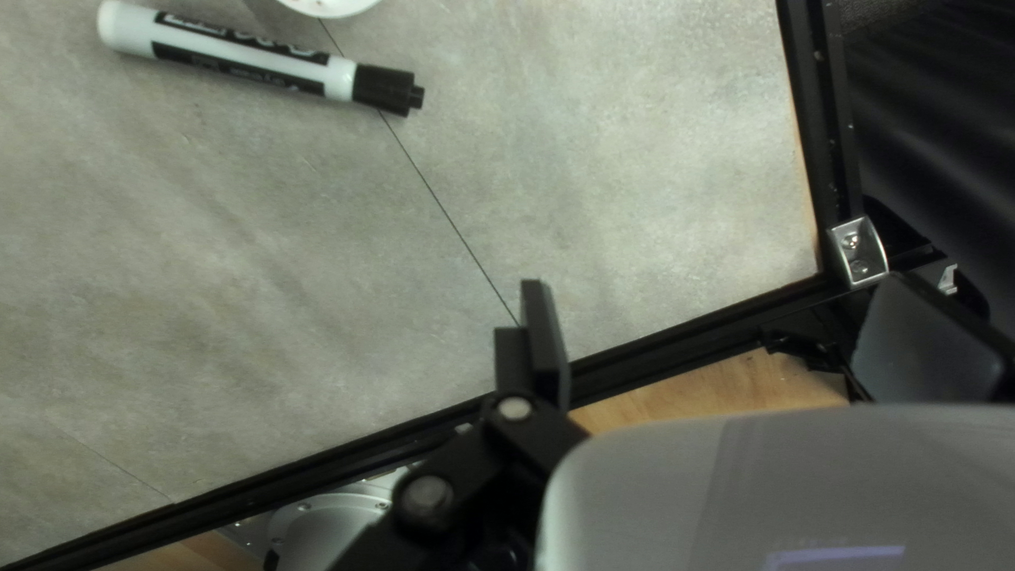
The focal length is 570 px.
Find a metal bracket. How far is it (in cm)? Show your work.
Pixel: (861, 264)
Endpoints: (846, 222), (869, 284)
Size in pixels = √((869 − 846)² + (284 − 222)²) = 66 px
Real size ≈ 3.3 cm
Depth = focal length × real size / size in pixels = 570 × 3.3 / 66 = 28.5 cm
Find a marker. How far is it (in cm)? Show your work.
Pixel: (146, 32)
Endpoints: (254, 80), (264, 39)
Size in pixels = √((264 − 254)² + (80 − 39)²) = 42 px
Real size ≈ 1.5 cm
Depth = focal length × real size / size in pixels = 570 × 1.5 / 42 = 20.4 cm
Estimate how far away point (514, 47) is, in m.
0.227
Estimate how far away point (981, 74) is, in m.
0.341
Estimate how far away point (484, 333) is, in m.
0.313
